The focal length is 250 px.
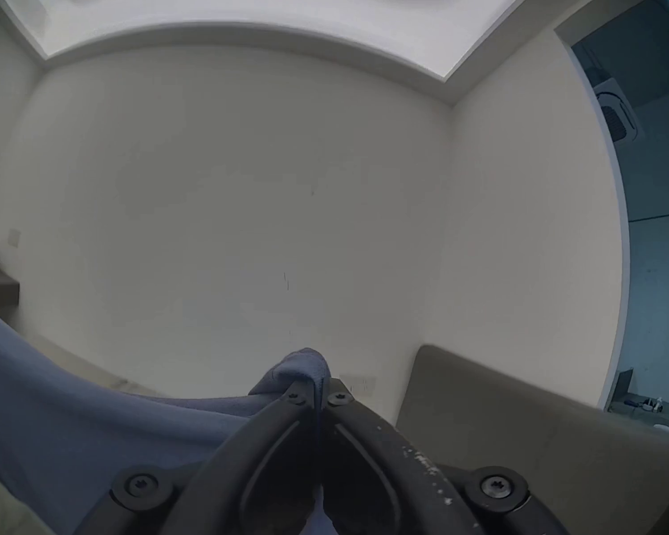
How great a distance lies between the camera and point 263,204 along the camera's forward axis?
985 mm

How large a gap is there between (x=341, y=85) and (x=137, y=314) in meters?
1.463

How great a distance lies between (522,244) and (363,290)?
0.643 meters

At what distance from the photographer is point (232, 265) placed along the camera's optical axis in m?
0.950

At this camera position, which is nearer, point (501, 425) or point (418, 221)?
point (501, 425)

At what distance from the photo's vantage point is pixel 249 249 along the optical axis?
96.6 cm

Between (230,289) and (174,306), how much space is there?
254 mm

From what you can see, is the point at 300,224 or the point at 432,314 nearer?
the point at 300,224

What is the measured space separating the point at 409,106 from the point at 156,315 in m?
1.605

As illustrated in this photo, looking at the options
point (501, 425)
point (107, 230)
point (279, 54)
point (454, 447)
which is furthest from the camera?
point (279, 54)

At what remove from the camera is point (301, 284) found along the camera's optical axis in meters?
1.004

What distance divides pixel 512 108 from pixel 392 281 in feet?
3.078

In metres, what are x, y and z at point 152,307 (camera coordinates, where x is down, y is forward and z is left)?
(0.165, 0.866, 0.759)

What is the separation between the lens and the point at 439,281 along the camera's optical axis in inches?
44.50

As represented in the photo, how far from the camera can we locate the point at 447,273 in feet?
3.549

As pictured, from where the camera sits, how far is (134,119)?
0.857 m

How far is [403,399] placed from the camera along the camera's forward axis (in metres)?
1.071

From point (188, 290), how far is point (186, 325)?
0.146 m

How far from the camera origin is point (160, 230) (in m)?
0.888

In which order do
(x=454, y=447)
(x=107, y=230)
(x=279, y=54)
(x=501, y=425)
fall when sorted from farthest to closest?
(x=279, y=54) → (x=107, y=230) → (x=454, y=447) → (x=501, y=425)

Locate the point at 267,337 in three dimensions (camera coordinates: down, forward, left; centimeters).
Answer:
(28.2, 96.6, 26.8)

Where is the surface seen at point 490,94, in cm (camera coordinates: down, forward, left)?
(-83.8, 88.5, -76.1)
